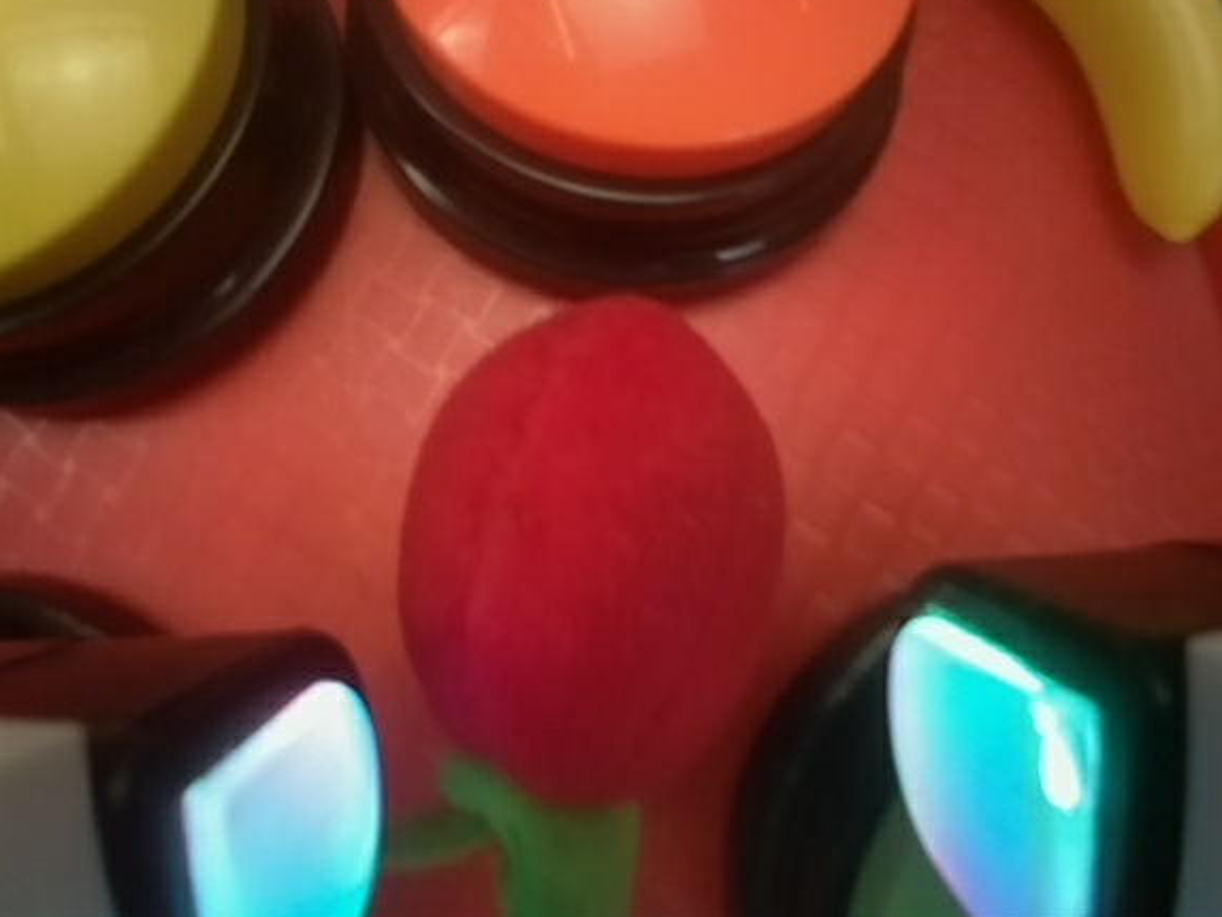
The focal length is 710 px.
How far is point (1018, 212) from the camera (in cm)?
12.3
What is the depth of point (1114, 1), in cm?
11.0
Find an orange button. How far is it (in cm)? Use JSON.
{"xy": [628, 37], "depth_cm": 8.2}
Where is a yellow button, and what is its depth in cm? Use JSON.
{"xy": [120, 7], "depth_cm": 7.5}
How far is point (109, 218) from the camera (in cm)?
7.7
